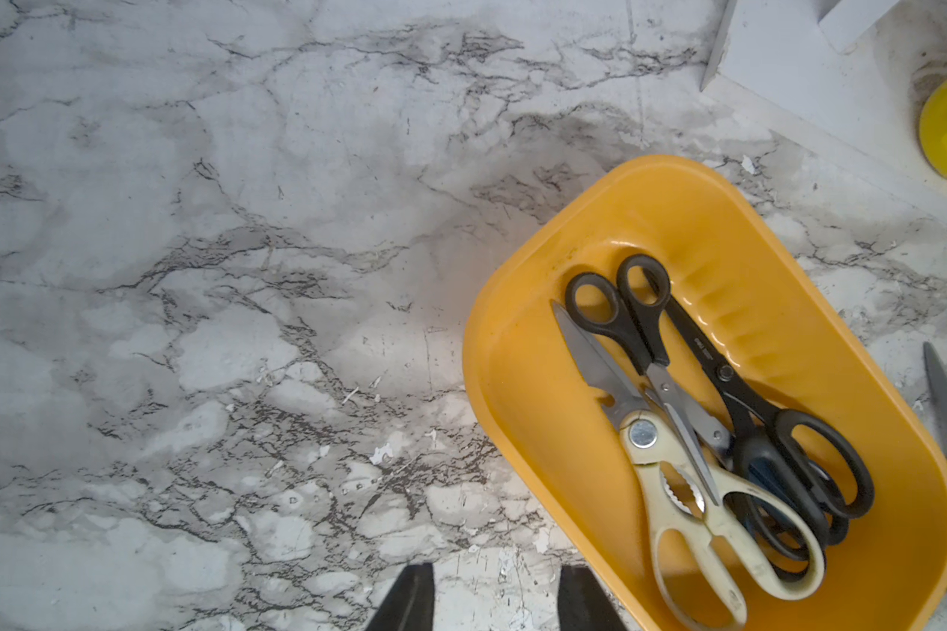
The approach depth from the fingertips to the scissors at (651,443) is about 11.5 cm.
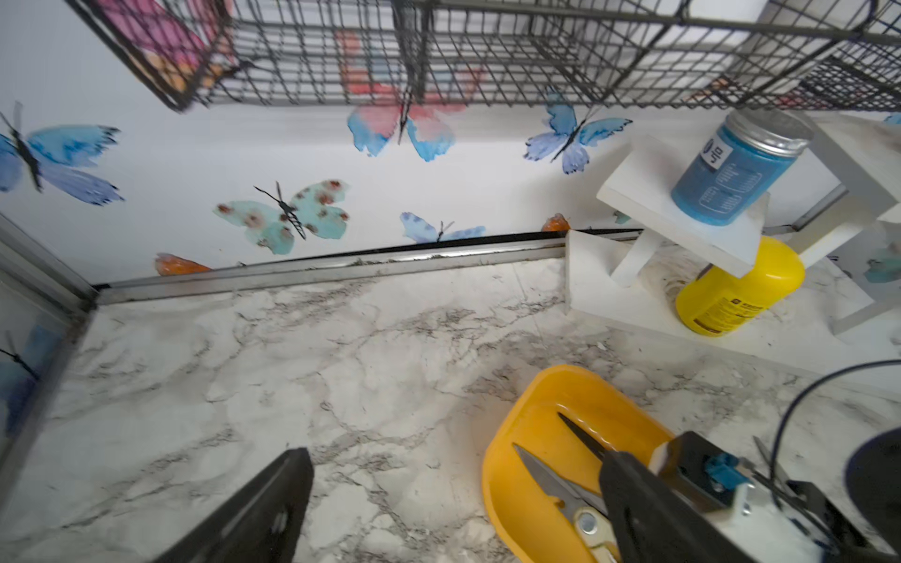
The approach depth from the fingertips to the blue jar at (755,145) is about 22.1 cm.
